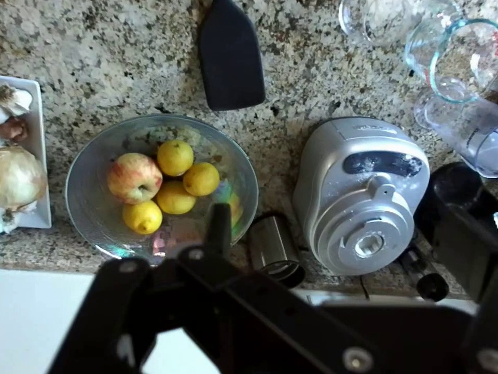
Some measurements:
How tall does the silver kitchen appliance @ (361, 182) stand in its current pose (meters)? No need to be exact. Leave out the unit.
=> 0.17
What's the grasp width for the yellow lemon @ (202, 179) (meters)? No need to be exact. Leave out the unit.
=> 0.06
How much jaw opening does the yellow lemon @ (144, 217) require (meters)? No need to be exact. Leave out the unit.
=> 0.06
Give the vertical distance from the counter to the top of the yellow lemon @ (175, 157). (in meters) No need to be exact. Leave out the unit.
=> 0.06
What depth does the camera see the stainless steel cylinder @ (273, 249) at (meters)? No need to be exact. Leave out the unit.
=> 0.70
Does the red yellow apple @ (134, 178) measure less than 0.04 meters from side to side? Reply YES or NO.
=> NO
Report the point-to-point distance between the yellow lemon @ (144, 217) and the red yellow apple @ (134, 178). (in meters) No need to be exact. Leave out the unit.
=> 0.08
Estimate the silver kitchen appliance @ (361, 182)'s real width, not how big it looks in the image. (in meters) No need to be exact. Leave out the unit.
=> 0.20
